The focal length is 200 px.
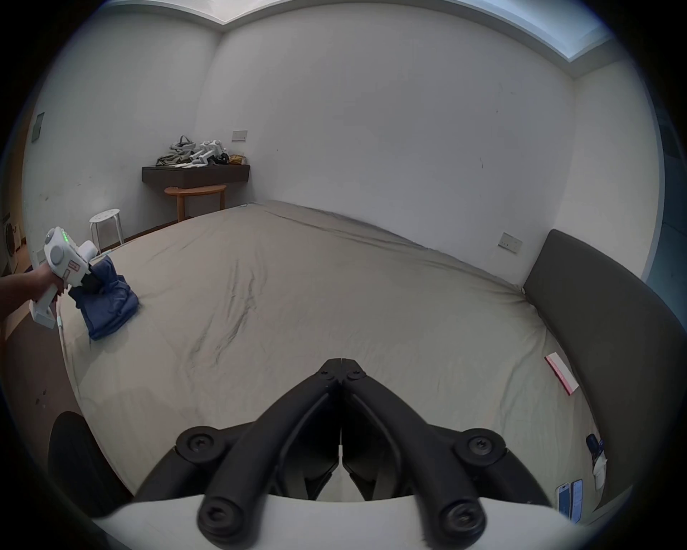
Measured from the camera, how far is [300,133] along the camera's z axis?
116.5 cm

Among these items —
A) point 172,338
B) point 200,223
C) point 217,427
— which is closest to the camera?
point 217,427

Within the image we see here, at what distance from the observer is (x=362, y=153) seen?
112.2 centimetres

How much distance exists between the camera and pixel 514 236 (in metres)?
1.008

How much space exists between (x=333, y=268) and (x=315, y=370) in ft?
1.371

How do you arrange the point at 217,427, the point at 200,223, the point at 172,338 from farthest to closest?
the point at 200,223 > the point at 172,338 > the point at 217,427

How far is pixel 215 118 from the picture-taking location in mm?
1246

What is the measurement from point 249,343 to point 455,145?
1362mm

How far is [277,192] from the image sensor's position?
140.8 cm

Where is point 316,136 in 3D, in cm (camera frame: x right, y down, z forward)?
(-18.3, -93.2, 114.9)

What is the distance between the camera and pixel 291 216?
1.130 meters

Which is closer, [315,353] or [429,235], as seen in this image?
[315,353]

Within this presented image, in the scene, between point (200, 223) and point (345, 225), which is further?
point (345, 225)

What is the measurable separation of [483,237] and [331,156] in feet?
3.680

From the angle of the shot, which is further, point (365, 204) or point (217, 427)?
point (365, 204)

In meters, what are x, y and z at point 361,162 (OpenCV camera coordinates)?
(0.109, -0.713, 1.149)

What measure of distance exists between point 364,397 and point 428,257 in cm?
110.0

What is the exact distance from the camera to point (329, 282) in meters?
0.634

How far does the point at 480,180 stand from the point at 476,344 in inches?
39.16

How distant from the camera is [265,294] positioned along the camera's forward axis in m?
0.512

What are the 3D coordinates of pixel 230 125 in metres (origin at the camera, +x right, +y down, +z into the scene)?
(-0.974, -1.292, 1.251)

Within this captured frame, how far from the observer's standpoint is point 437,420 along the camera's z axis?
299 millimetres

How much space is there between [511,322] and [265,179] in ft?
5.865
